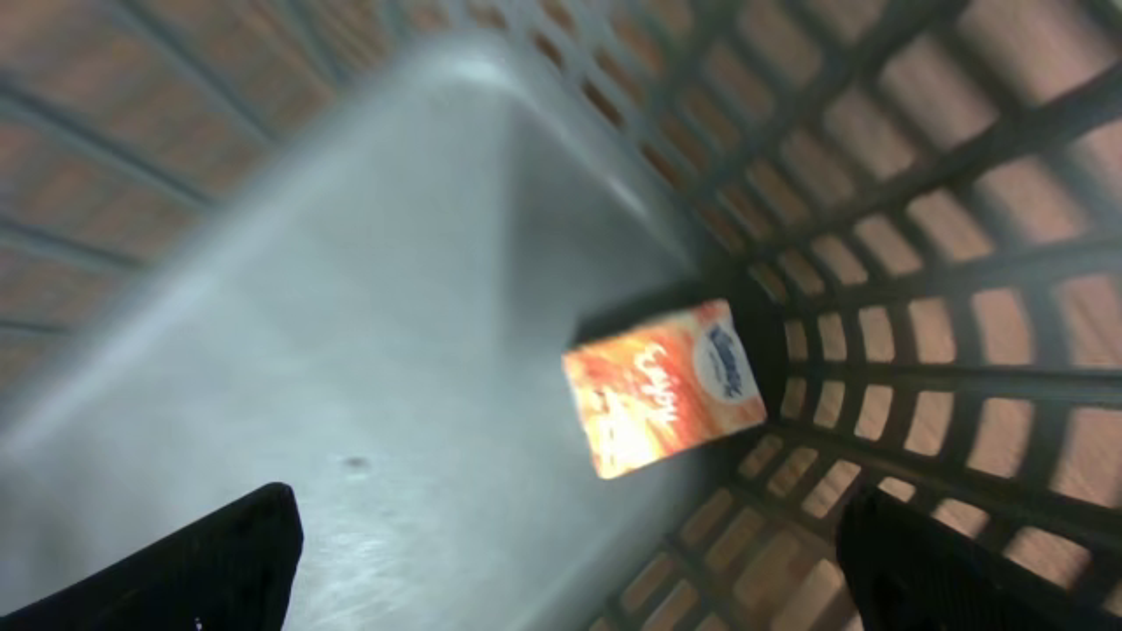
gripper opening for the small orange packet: 7 centimeters.
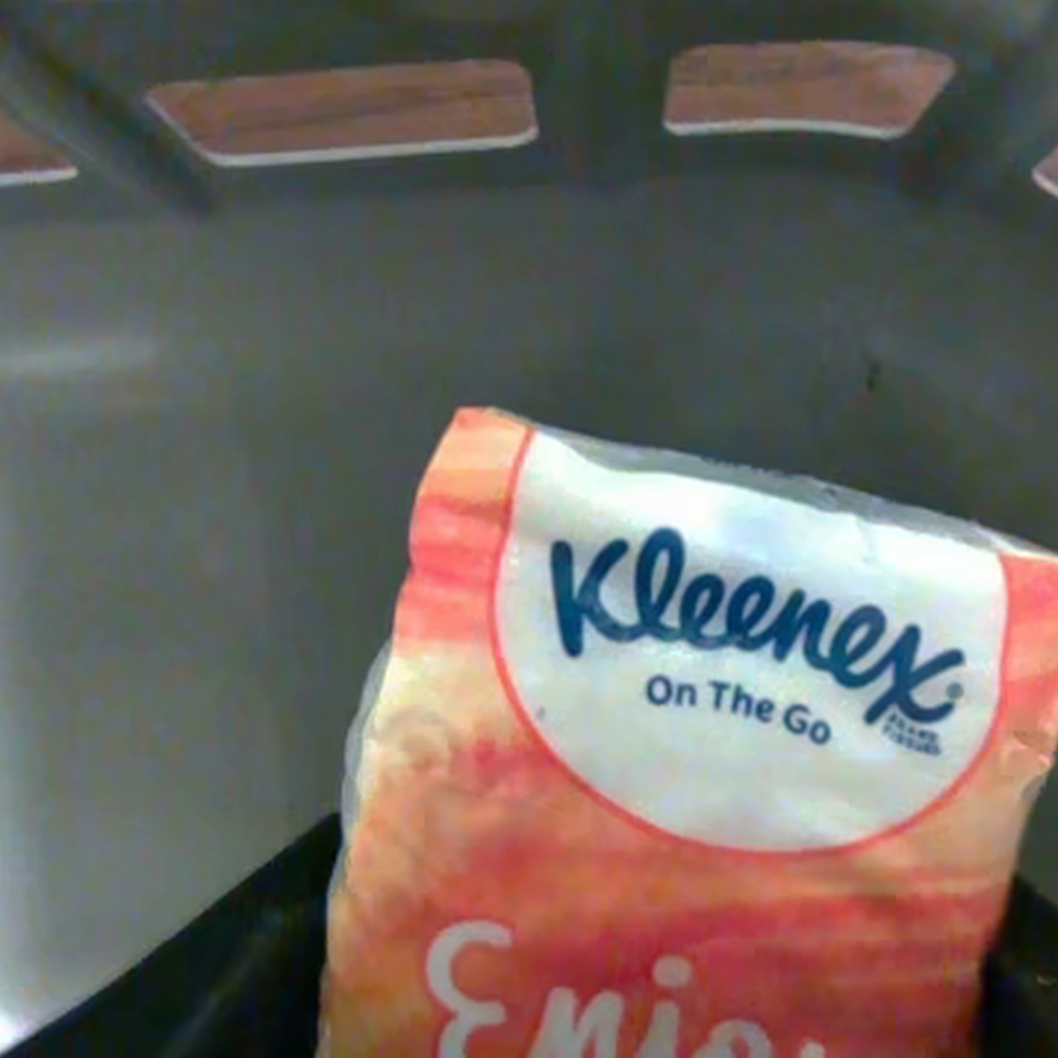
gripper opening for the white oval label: 2 centimeters.
